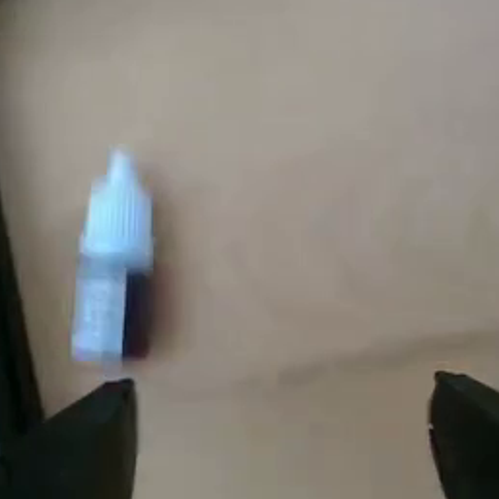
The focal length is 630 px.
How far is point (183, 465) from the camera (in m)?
0.16
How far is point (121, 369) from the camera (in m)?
0.16
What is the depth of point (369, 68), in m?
0.14
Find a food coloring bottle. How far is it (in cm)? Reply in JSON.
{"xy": [113, 276], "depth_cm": 14.7}
